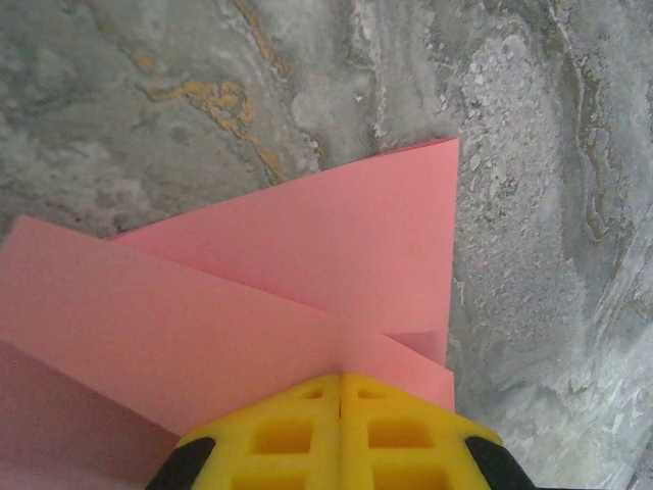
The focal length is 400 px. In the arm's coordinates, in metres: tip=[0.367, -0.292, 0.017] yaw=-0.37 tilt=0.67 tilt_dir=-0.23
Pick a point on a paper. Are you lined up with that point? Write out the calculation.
Paper: at (306, 265)
Spot straight below the gripper: (335, 394)
Offset right in the image: about -0.007 m
Offset up in the image: about 0.036 m
Image right, in the arm's axes = (cos(yaw), sin(yaw)) = (cos(-0.37), sin(-0.37)) = (0.932, -0.362)
Image up, in the arm's axes = (-sin(yaw), cos(yaw)) = (0.362, 0.932)
Move = offset right * image right + offset up * image up = -0.007 * (0.932, -0.362) + 0.036 * (0.362, 0.932) = (0.007, 0.036) m
Target = tip + move = (0.367, -0.292) + (0.007, 0.036) = (0.374, -0.256) m
Length of the move = sqrt(0.007^2 + 0.036^2) = 0.037 m
Lined up (within 0.02 m)? 0.037 >= 0.02, so no
